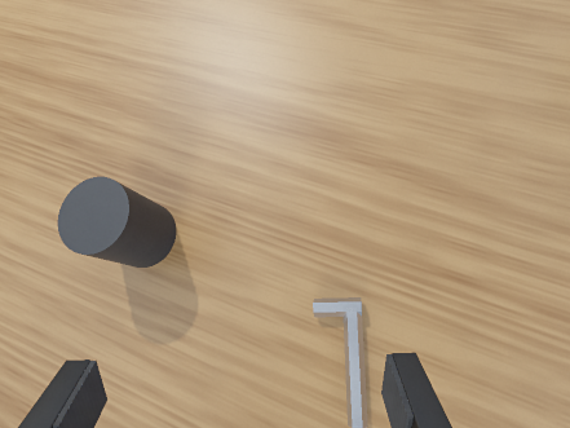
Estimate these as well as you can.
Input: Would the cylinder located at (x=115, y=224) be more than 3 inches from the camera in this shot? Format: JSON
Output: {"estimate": true}
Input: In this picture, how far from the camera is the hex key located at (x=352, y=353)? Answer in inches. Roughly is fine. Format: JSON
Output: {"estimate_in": 6}
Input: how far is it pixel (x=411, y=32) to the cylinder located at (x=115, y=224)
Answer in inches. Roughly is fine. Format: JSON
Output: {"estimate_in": 7}
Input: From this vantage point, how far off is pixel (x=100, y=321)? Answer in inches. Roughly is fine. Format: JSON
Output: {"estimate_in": 8}
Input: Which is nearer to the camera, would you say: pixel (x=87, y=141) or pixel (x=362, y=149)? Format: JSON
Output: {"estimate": "pixel (x=362, y=149)"}
